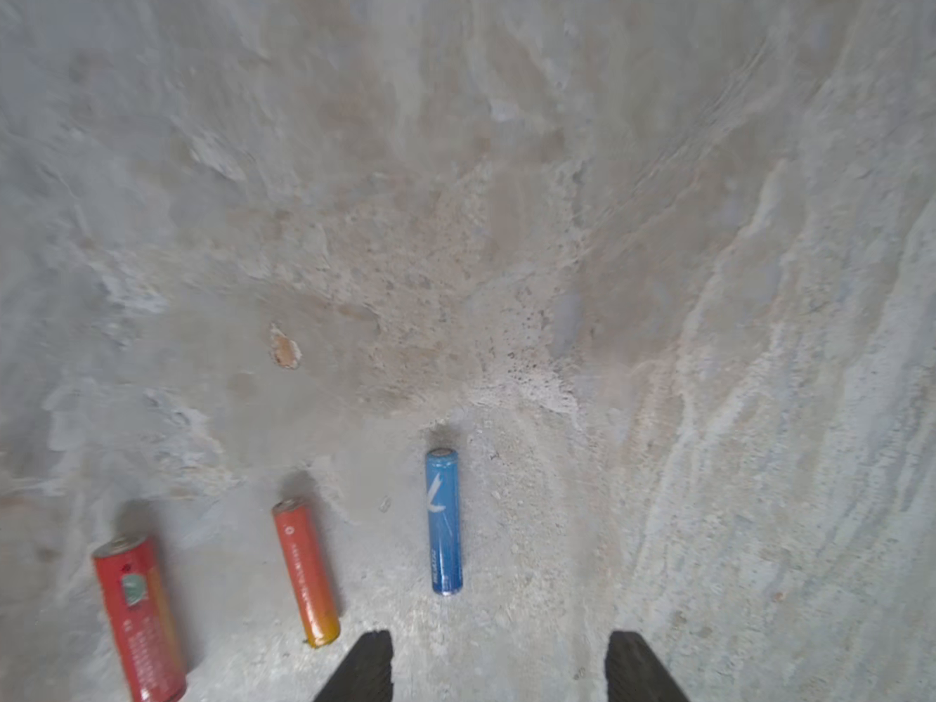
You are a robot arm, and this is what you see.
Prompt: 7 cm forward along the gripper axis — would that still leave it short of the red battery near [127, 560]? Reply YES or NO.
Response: NO

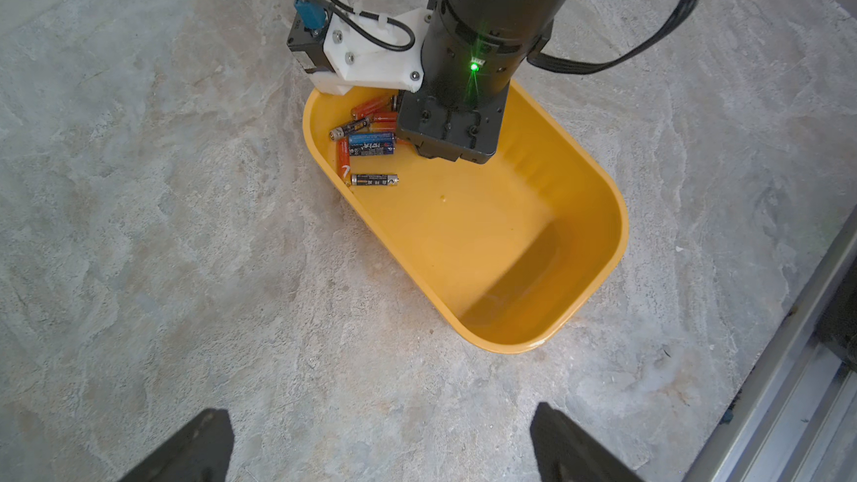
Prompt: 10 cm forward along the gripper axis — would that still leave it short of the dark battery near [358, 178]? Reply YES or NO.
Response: YES

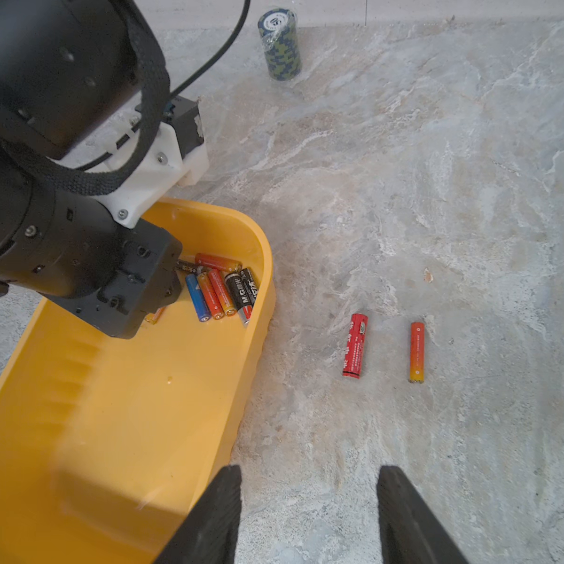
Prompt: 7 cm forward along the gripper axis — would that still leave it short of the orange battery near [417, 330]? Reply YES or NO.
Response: YES

